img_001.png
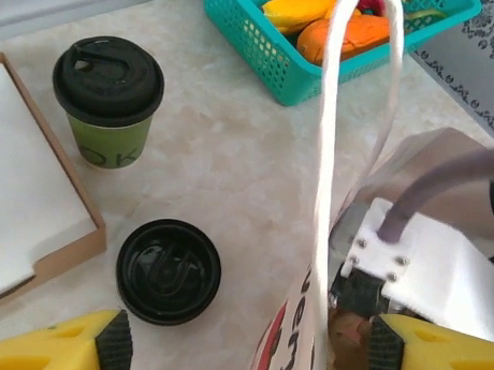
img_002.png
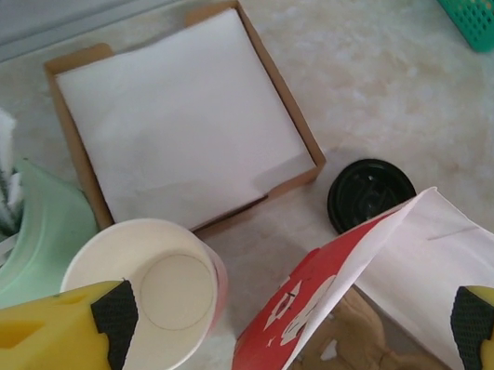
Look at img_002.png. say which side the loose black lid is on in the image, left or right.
right
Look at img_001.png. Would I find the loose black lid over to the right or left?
left
